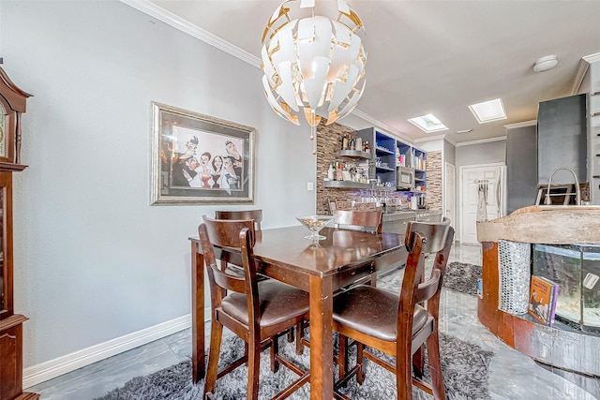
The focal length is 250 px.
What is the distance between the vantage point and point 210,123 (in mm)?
2285

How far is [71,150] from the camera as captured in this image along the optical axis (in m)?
1.62

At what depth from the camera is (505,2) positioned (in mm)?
1915

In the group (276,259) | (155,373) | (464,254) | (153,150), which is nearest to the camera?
(276,259)

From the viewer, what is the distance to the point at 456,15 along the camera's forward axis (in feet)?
6.74

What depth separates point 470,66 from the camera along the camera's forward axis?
9.29 ft

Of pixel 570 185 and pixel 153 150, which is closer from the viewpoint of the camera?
pixel 153 150

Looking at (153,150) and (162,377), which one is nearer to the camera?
(162,377)

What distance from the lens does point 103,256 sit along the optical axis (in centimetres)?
174

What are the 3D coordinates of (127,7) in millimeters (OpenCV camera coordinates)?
(-1288, -1446, 1864)

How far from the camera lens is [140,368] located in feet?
5.30

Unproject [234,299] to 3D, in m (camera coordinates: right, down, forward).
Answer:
(-0.34, 0.52, 1.30)

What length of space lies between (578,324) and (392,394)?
133 cm

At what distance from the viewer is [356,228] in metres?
2.48

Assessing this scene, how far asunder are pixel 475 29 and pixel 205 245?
2.87 metres

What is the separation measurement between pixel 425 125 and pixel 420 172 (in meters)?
1.08

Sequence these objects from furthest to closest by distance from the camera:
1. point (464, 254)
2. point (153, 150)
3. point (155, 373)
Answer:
point (464, 254)
point (153, 150)
point (155, 373)

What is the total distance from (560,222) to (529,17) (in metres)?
1.76

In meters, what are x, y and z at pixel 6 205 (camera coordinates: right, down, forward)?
(-1.46, 0.03, 1.24)

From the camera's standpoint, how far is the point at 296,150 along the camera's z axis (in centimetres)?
310

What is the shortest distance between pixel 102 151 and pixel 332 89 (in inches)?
64.2

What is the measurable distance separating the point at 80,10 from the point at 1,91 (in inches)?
33.8

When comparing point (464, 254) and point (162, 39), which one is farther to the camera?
point (464, 254)
